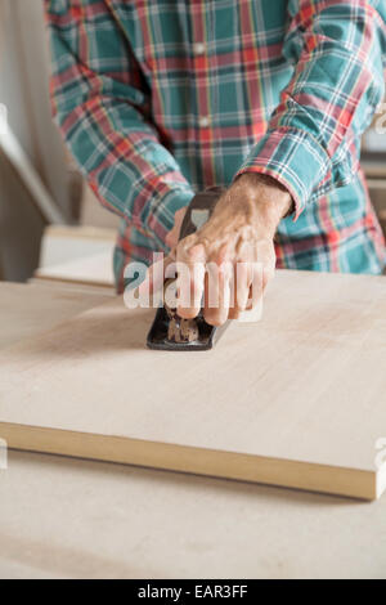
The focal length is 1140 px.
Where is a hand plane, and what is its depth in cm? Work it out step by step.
Pixel: (166, 314)
Endpoints: (178, 350), (205, 189)
Size in the image = sqrt((205 - 178)^2 + (350 - 189)^2) = 163 px
Real size ≈ 17.0 cm
Distance = focal length * real size / size in the image = 1140 * 17.0 / 163 = 118.9 cm
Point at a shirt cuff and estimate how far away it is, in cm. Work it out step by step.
Pixel: (291, 164)
Endpoints: (256, 144), (327, 186)
Size in the image = sqrt((327 - 256)^2 + (186 - 144)^2) = 82 px
Real size ≈ 8.9 cm
Distance = focal length * real size / size in the image = 1140 * 8.9 / 82 = 123.7 cm
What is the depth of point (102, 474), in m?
0.995
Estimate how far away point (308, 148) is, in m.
1.256
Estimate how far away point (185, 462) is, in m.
0.980
